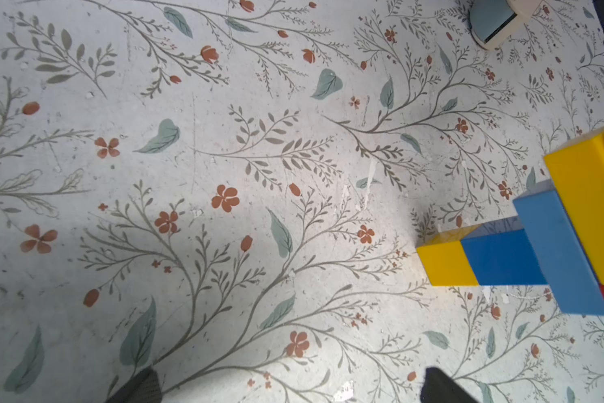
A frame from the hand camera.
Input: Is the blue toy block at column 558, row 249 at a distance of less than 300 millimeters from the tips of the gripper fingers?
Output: yes
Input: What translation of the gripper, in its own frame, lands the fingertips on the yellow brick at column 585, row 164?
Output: right 130 millimeters / up 57 millimeters / forward 56 millimeters
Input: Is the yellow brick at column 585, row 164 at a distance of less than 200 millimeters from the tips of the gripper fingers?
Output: yes
